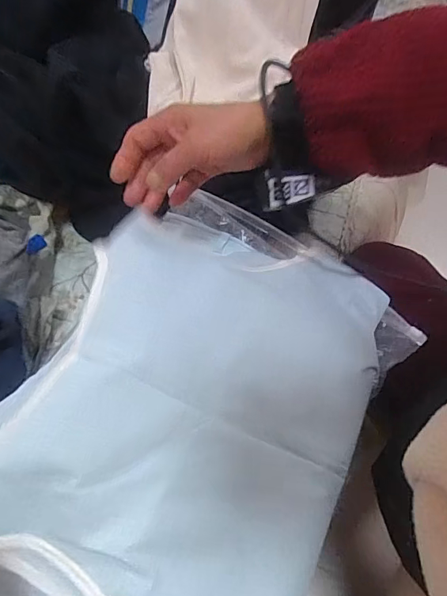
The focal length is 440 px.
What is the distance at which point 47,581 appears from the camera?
29.3 cm

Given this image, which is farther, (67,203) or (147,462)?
(67,203)

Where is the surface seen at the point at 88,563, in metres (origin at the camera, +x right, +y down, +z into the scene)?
(-0.078, 0.158, 0.286)

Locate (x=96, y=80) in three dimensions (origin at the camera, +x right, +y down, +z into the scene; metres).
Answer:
(-0.162, -0.287, 0.574)

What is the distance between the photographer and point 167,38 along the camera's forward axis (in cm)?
56.1

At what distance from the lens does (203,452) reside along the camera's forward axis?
0.314 metres

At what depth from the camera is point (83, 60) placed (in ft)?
1.866

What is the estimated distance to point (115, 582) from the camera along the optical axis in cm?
28.3

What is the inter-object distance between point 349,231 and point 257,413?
33.0 cm

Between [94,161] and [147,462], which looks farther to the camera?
[94,161]

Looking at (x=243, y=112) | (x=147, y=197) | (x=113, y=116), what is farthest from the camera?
(x=113, y=116)

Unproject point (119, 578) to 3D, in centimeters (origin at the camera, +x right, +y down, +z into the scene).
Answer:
(-5.9, 16.6, 28.3)

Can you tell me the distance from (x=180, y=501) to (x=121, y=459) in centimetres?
4.7

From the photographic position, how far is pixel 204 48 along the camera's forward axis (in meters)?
0.530

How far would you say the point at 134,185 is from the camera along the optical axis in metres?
0.391

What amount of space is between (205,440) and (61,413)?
96 mm

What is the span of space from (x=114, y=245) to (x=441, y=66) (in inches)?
10.87

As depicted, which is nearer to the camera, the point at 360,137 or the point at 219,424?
the point at 360,137

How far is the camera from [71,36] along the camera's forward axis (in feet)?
1.910

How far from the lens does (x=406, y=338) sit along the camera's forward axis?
0.432m

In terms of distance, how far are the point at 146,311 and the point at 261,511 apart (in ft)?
0.534

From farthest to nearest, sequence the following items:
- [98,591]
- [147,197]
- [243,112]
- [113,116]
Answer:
[113,116], [147,197], [243,112], [98,591]
